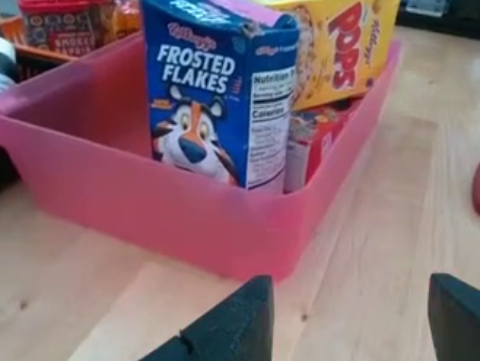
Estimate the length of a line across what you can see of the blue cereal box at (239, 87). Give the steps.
Actual size ≈ 8.1 cm
Edges: (148, 82), (294, 91)
Apparent size = √((294 - 148)² + (91 - 82)²) = 146 px
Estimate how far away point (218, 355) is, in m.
0.067
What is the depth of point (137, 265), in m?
0.262
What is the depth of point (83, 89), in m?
0.317
